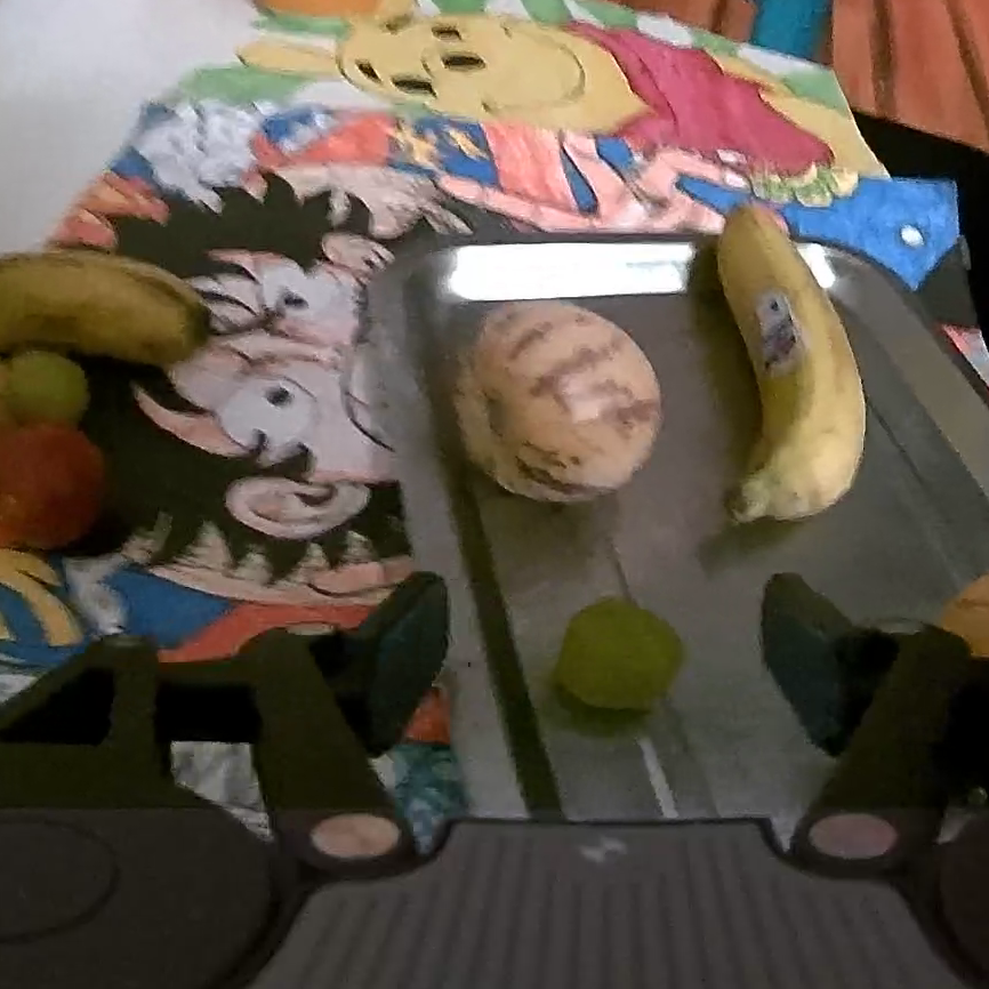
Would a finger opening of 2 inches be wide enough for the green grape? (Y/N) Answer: Y.
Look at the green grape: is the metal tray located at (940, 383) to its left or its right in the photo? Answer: Right.
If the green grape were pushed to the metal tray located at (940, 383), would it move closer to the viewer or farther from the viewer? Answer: Farther.
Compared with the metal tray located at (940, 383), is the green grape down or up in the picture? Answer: Down.
